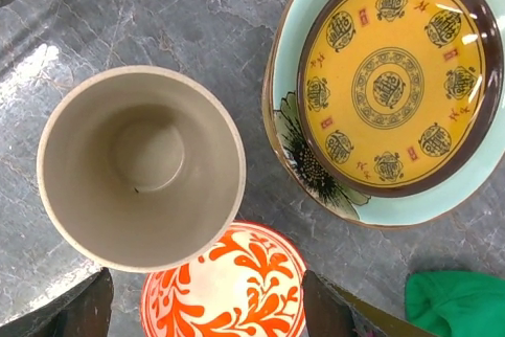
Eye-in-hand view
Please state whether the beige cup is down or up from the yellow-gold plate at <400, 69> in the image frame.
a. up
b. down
b. down

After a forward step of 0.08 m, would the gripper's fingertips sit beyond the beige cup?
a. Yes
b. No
b. No

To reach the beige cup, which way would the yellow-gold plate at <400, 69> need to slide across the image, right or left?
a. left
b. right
a. left

